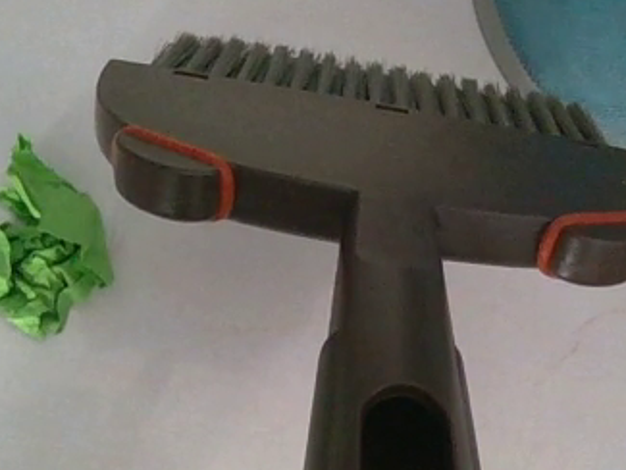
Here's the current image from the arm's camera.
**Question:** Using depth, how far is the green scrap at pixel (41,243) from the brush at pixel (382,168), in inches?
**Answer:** 6.9 inches

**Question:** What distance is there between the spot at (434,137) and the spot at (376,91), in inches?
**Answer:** 1.2 inches

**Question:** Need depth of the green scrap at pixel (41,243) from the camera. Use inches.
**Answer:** 11.8 inches

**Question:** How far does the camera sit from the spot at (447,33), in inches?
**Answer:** 15.9 inches

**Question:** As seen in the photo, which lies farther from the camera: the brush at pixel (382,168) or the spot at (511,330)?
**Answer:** The spot at (511,330)

